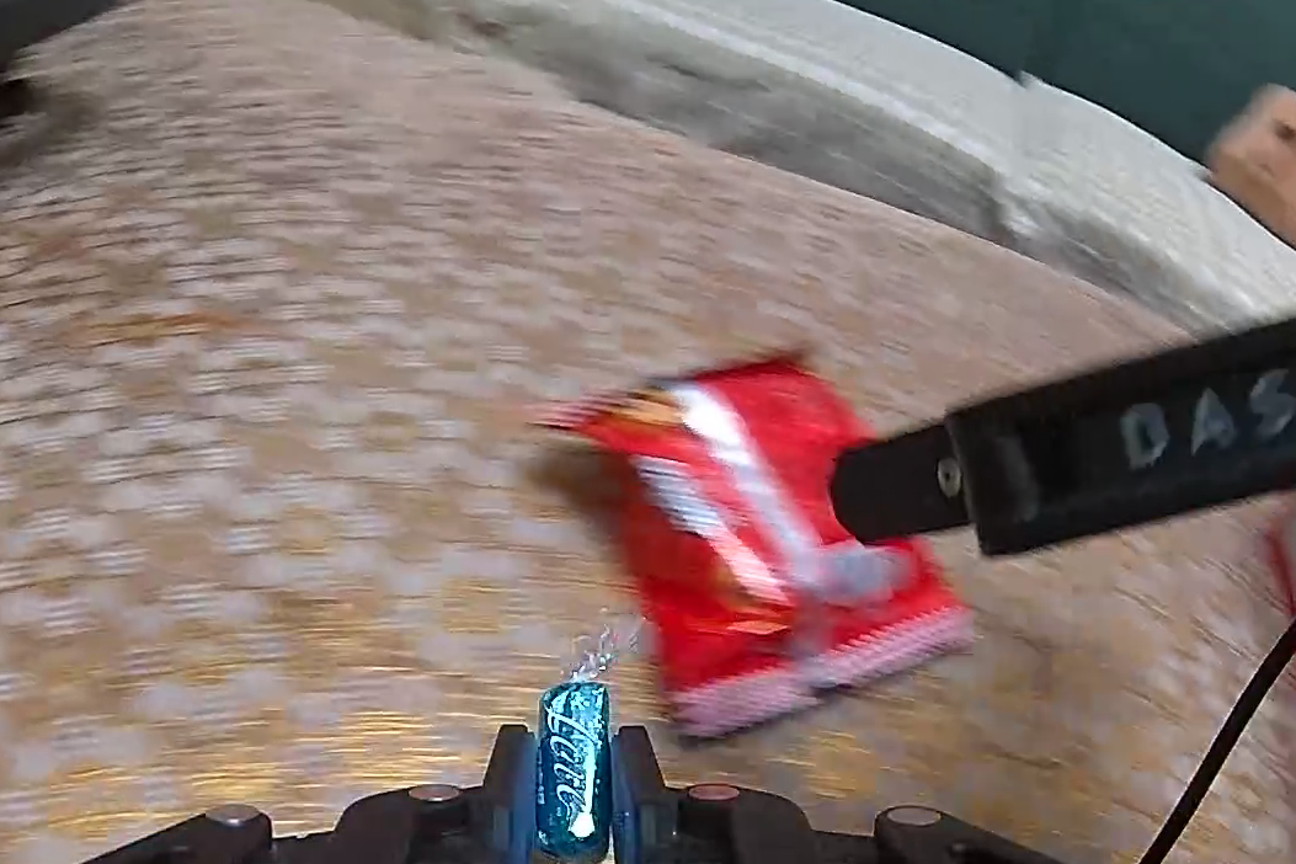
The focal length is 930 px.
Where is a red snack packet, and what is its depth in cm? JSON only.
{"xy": [752, 559], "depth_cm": 21.6}
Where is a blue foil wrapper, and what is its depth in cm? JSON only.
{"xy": [575, 779], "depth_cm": 13.7}
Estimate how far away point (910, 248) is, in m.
0.429
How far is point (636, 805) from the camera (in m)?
0.109
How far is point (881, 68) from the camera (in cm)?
90.3
